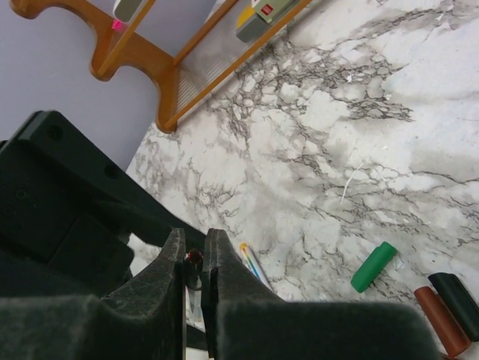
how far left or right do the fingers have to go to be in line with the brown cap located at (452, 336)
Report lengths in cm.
My estimate is 14.6 cm right.
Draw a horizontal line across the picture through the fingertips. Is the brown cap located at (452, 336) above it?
No.
